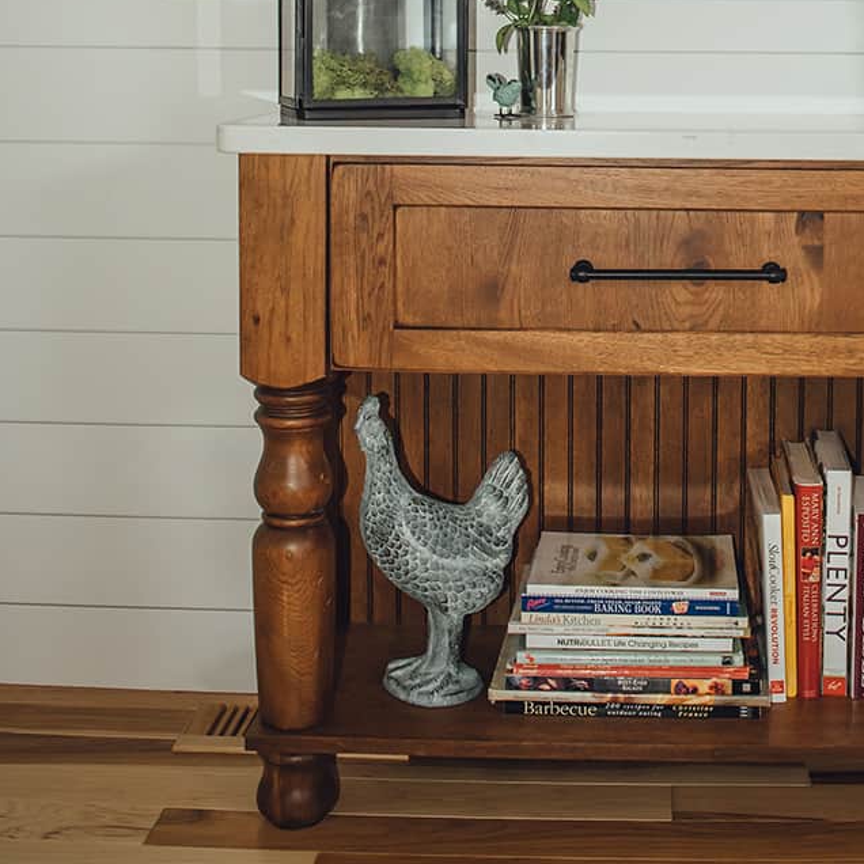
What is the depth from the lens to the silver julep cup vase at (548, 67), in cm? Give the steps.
Edge pixels: (549, 25), (544, 119)
Actual span parallel to the image plane ~ 9.8 cm
Span in the image = sqrt((549 - 544)**2 + (119 - 25)**2) = 94 px
Focal length ~ 1580 px
Depth = focal length * actual span / span in the image = 1580 * 9.8 / 94 = 164.7 cm
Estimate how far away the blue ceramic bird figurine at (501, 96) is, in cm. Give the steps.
Edge pixels: (500, 73), (500, 120)
Actual span parallel to the image plane ~ 4.8 cm
Span in the image = 120 - 73 = 47 px
Depth = focal length * actual span / span in the image = 1580 * 4.8 / 47 = 161.4 cm
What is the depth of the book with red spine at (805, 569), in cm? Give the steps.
Edge pixels: (802, 441), (816, 697)
Actual span parallel to the image plane ~ 26.5 cm
Span in the image = sqrt((816 - 802)**2 + (697 - 441)**2) = 256 px
Depth = focal length * actual span / span in the image = 1580 * 26.5 / 256 = 163.6 cm
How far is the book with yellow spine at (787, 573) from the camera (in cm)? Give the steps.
Edge pixels: (779, 453), (796, 696)
Actual span parallel to the image plane ~ 25.1 cm
Span in the image = sqrt((796 - 779)**2 + (696 - 453)**2) = 244 px
Depth = focal length * actual span / span in the image = 1580 * 25.1 / 244 = 162.5 cm
